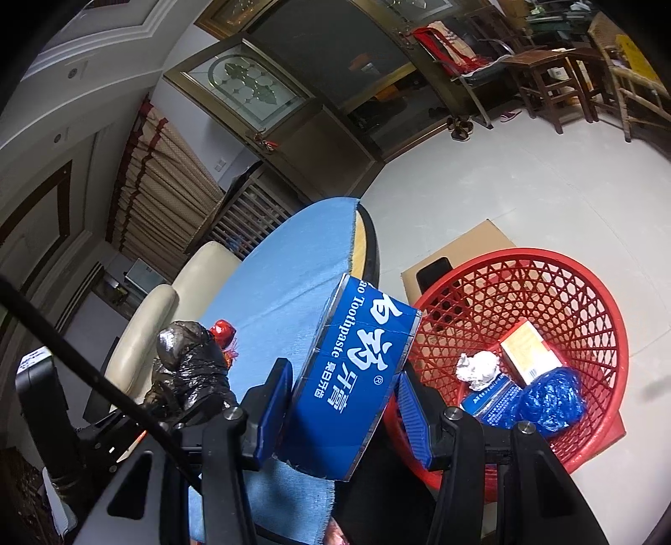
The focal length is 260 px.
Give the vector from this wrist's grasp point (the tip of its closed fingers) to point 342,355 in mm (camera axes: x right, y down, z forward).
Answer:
(0, -12, -26)

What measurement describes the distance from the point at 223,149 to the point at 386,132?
1.807 metres

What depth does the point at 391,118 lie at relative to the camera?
2.176 m

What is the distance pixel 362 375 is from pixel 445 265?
40.4 centimetres

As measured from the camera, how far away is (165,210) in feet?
9.717

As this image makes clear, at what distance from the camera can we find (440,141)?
1.861m

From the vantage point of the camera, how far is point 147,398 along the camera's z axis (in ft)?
0.531

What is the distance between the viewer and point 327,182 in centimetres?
202.9

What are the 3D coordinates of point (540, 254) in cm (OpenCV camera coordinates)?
(19.9, -4.1, 19.7)

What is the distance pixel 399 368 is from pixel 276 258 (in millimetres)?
549

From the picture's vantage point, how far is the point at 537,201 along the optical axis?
2.774 feet

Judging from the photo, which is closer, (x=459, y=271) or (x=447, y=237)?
(x=459, y=271)

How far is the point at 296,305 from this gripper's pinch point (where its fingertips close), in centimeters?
26.3

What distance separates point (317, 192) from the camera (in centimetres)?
198.5

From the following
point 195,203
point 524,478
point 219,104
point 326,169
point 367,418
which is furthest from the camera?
point 195,203

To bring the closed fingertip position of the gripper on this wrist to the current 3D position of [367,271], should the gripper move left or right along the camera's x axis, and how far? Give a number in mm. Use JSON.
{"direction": "right", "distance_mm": 32}

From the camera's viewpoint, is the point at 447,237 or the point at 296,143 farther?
the point at 296,143

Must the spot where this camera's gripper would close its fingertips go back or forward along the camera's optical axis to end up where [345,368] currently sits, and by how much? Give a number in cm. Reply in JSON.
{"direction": "back", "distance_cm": 2.7}

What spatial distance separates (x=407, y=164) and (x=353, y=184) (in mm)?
521

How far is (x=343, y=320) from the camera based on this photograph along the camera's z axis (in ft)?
0.348

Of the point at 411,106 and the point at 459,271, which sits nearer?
the point at 459,271

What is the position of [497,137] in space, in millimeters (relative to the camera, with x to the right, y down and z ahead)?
(1104, -1110, 1300)

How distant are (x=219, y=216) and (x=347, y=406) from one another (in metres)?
2.586

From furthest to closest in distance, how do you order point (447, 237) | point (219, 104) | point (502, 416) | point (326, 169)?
1. point (326, 169)
2. point (219, 104)
3. point (447, 237)
4. point (502, 416)

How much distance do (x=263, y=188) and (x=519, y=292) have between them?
7.159 feet

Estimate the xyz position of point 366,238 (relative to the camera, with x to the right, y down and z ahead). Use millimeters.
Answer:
(38, -80, 354)

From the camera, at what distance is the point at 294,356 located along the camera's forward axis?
0.303 metres
